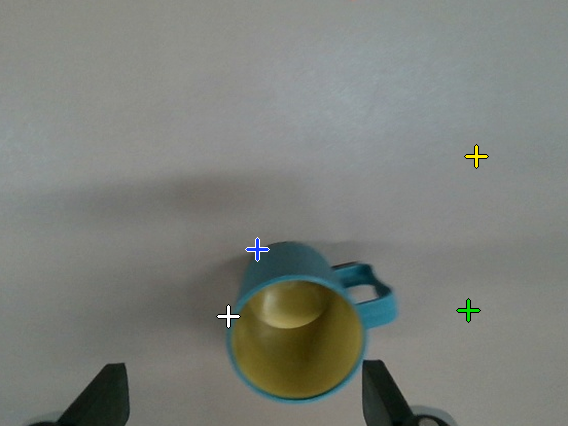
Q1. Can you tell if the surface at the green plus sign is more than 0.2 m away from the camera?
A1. yes

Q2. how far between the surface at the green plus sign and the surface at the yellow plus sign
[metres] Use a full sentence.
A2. The straight-line distance between the surface at the green plus sign and the surface at the yellow plus sign is 0.124 m.

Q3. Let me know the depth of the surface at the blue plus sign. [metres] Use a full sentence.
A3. The photo places the surface at the blue plus sign at a depth of 0.314 m.

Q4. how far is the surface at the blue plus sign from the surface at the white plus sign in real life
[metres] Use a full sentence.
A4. Going straight from the surface at the white plus sign to the surface at the blue plus sign covers 0.062 m.

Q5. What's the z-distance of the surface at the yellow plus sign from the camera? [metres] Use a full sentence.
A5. The distance between the camera and the surface at the yellow plus sign comes out to 0.305 m.

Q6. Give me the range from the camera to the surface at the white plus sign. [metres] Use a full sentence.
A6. Along the camera's viewing axis, the surface at the white plus sign is 0.324 m out.

